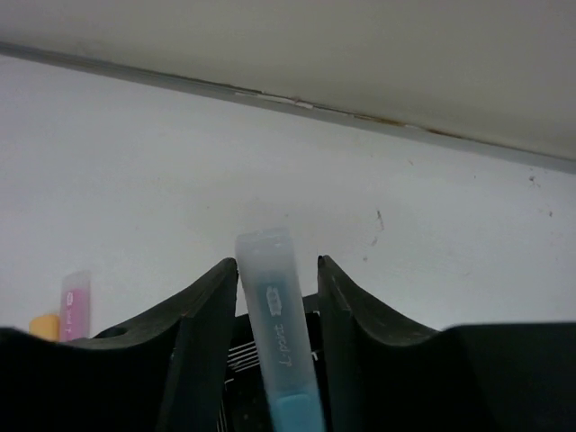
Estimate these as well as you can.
How much depth separates the blue pen near (270, 310) from point (230, 377)? I need it in centimeters.
3.4
Relative to the camera, is point (193, 267) farther off than point (50, 201)? Write 1 for yes and 0 for no.
0
Which is closer to the camera if you compare point (409, 340) and point (442, 58)?
point (409, 340)
I need to know which of point (162, 53) and point (179, 371) is farther from the camera.
point (162, 53)
Judging from the image, how far is point (50, 201) from point (179, 371)? I need it in centimeters.
41.9
